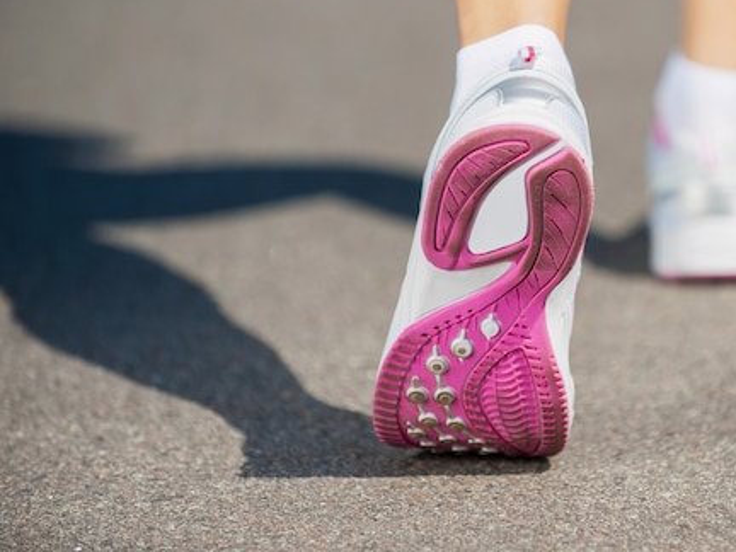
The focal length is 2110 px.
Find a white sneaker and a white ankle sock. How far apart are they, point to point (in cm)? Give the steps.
White sneaker: at (493, 273), depth: about 101.6 cm
White ankle sock: at (723, 113), depth: about 131.6 cm
Offset in the image plane: about 16.4 cm
Depth offset = 131.6 - 101.6 = 30.0 cm
Distance = sqrt(offset in the image plane^2 + depth offset^2) = sqrt(16.4^2 + 30.0^2) = 34.2 cm
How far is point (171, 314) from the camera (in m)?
1.270
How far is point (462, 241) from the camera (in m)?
1.006
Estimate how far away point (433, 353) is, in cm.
102.1
